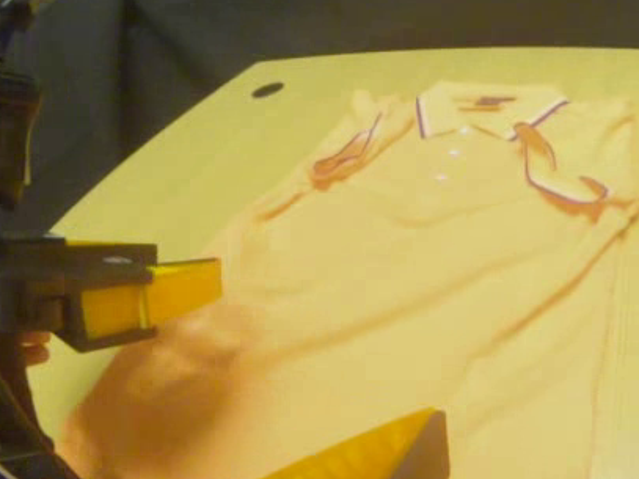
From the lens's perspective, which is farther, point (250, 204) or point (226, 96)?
point (226, 96)

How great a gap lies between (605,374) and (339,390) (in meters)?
0.139

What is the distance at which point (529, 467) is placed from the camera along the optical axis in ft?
0.634

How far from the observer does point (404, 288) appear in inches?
11.75

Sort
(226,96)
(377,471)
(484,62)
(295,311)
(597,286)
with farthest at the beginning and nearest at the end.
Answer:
(226,96)
(484,62)
(295,311)
(597,286)
(377,471)

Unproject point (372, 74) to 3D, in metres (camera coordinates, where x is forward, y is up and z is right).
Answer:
(0.585, 0.223, 0.053)

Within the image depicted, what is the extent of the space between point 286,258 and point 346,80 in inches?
12.90

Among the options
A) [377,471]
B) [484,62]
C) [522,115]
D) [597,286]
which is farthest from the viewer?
[484,62]

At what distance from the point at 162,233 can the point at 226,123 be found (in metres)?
0.211

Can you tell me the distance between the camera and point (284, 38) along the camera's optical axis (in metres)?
0.841

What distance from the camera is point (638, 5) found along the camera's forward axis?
488 millimetres

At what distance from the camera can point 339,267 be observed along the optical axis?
13.12 inches

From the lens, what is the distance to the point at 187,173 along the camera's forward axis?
0.526m

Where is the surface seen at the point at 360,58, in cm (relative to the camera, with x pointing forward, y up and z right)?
(64.2, 26.9, 3.9)

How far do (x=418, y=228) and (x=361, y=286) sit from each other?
0.202ft

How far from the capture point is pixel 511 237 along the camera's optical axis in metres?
0.293

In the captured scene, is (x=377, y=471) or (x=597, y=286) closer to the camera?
(x=377, y=471)

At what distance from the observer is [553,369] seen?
0.727 ft

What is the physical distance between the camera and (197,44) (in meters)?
0.911

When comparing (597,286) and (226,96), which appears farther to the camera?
(226,96)

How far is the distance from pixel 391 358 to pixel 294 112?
37.8 cm

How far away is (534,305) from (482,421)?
7.9cm

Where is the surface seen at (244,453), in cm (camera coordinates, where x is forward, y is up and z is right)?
(25.8, -12.8, -5.5)
